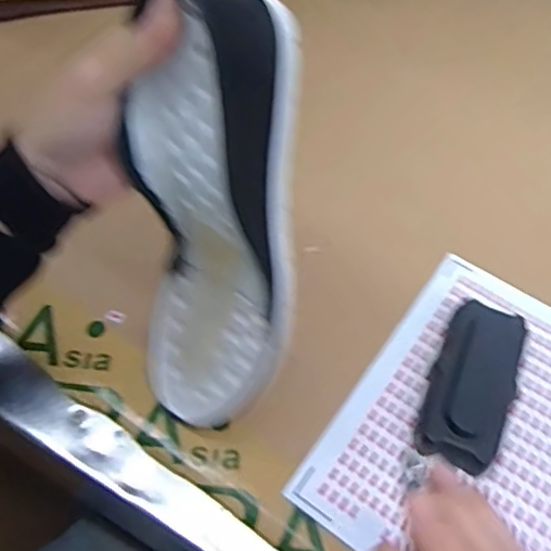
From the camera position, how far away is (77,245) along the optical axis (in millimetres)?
765

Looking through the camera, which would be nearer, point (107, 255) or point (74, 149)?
point (74, 149)

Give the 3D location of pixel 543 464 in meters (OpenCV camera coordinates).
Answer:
(0.161, 0.113, 0.387)

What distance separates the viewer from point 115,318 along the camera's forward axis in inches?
17.13

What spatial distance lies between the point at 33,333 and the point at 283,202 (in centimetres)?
22.1

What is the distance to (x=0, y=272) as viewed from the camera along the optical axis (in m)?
0.35

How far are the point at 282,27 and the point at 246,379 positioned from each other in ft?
0.60

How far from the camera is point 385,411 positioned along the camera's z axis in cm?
40.5

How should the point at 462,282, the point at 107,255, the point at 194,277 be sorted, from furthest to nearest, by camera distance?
the point at 107,255 → the point at 462,282 → the point at 194,277

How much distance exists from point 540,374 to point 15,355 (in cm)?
35.0

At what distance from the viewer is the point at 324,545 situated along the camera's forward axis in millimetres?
360

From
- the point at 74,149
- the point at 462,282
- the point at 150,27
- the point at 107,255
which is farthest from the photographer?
the point at 107,255

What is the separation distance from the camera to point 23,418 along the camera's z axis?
409 millimetres

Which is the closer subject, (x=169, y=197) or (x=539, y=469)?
(x=169, y=197)

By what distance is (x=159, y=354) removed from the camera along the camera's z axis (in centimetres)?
39.8

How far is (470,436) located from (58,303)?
55.7 centimetres

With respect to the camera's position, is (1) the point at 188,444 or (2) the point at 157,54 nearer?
(2) the point at 157,54

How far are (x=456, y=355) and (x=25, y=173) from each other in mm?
275

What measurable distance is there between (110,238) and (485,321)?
498mm

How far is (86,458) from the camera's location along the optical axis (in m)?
0.40

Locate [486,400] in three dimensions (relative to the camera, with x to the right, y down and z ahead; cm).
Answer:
(12.7, 7.5, 38.7)

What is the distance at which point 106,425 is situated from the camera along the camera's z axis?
409mm

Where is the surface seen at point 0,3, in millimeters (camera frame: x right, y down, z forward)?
(-258, -255, 587)
